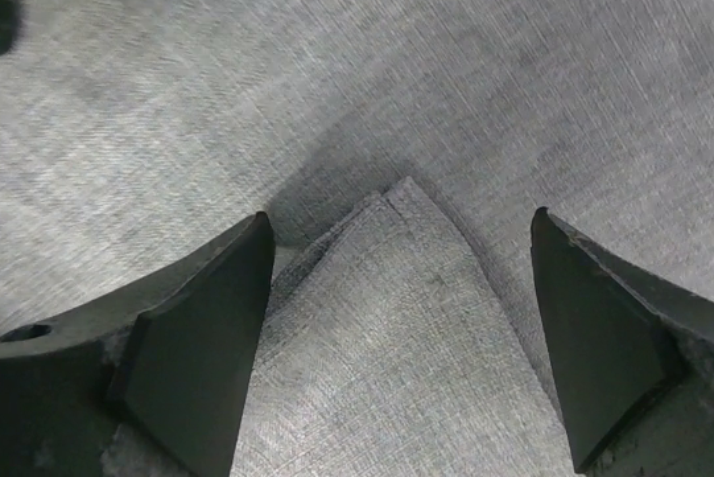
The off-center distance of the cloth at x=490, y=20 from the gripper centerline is 0.9in right.
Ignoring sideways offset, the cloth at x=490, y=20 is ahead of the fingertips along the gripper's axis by 1.6in.
